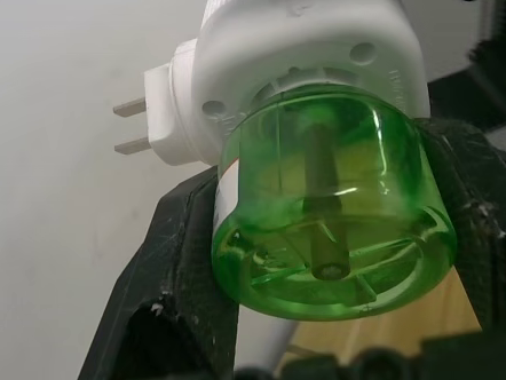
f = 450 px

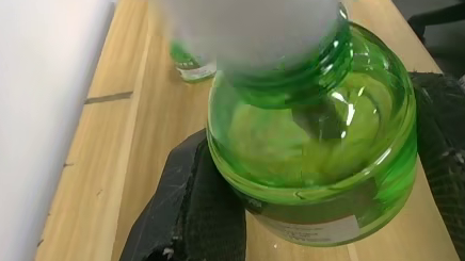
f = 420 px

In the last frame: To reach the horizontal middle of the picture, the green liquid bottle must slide left.
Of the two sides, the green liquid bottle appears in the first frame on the right.
